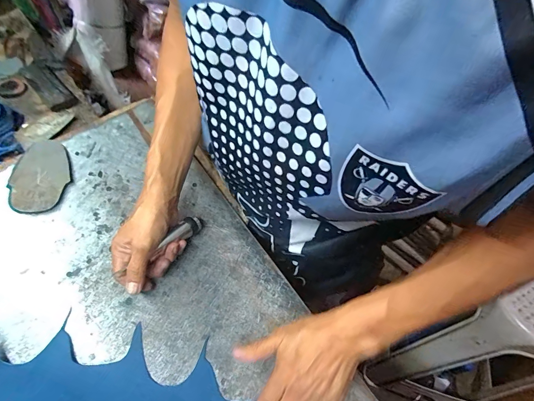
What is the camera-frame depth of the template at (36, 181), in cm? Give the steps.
Edges: (40, 141), (40, 213)
Physical size across the view ≈ 11.8 cm
Size in pixels = 213 − 141 = 72 px
Focal length ≈ 310 px
Distance = focal length × physical size / size in pixels = 310 × 11.8 / 72 = 50.8 cm
